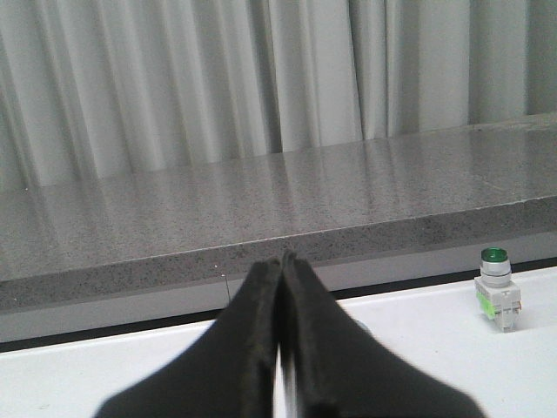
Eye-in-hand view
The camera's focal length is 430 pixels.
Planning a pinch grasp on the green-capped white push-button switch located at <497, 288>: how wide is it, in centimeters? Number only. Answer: 4.1
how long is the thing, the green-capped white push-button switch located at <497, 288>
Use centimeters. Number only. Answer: 8.6
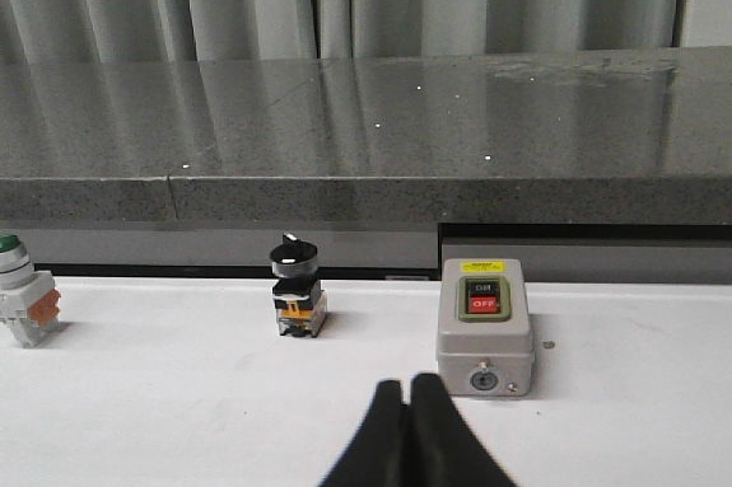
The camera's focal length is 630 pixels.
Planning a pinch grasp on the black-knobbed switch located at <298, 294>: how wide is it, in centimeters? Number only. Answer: 3.4
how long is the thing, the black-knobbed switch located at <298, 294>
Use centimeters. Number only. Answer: 7.7
